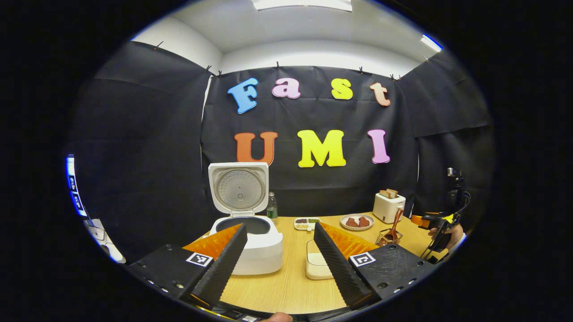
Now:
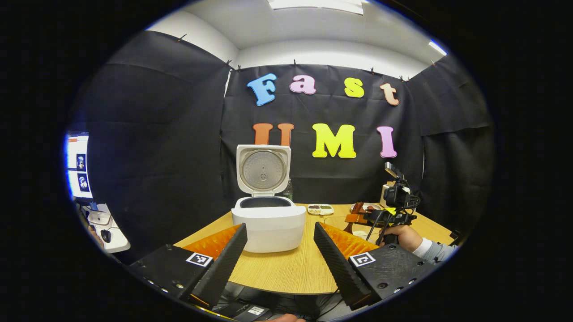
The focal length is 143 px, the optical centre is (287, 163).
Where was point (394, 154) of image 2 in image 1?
[387, 159]
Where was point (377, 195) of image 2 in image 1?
[370, 204]
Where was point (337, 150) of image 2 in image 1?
[325, 159]
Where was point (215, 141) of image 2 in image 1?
[196, 154]
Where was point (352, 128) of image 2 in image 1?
[340, 133]
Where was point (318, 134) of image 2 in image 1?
[304, 142]
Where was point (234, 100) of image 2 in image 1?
[214, 109]
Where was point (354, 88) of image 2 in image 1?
[342, 90]
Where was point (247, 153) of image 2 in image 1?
[221, 172]
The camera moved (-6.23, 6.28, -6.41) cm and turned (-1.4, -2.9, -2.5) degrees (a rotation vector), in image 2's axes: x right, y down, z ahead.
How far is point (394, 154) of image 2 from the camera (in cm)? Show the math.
Match in image 1: (387, 159)
Lens distortion: too large to triangulate
Depth ≈ 93.2 cm
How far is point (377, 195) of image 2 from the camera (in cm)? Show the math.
Match in image 1: (370, 204)
Lens distortion: too large to triangulate
Depth ≈ 97.2 cm
